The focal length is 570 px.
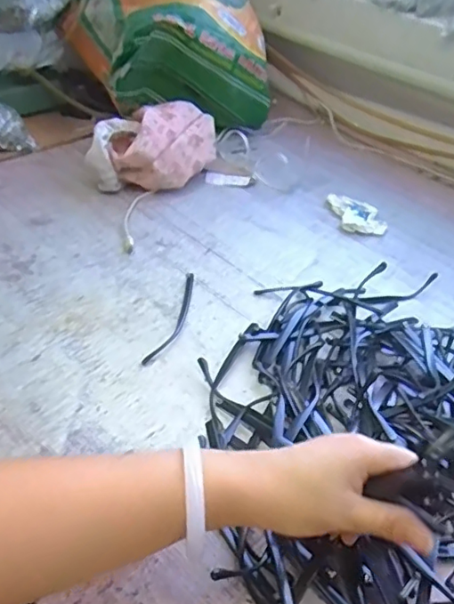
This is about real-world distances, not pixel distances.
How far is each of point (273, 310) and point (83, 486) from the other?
333mm

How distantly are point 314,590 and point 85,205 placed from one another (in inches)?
20.78

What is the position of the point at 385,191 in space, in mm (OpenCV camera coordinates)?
(229, -159, 833)

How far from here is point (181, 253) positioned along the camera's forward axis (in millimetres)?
665

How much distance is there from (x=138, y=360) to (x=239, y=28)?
0.533 metres

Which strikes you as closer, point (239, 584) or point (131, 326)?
point (239, 584)

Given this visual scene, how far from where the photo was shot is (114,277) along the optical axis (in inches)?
24.55

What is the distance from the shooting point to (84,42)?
0.831 m

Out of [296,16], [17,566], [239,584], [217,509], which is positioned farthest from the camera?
[296,16]

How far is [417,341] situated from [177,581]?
321mm

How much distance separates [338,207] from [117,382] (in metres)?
0.406

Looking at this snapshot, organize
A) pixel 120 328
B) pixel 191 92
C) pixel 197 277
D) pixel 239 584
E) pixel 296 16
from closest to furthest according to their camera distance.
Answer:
pixel 239 584, pixel 120 328, pixel 197 277, pixel 191 92, pixel 296 16

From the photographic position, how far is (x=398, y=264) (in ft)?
2.237

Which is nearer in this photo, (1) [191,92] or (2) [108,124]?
(2) [108,124]

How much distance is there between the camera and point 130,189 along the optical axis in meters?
0.772

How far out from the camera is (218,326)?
0.577 m

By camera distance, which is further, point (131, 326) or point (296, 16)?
point (296, 16)

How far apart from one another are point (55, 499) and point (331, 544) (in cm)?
20.2

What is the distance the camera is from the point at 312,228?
736 mm

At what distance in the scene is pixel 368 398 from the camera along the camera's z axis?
463 millimetres

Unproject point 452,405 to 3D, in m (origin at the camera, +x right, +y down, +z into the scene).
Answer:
(0.197, 0.090, 0.489)

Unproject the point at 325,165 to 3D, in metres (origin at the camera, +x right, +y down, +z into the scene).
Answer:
(0.146, -0.201, 0.859)

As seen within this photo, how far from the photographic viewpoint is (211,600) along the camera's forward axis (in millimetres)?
366
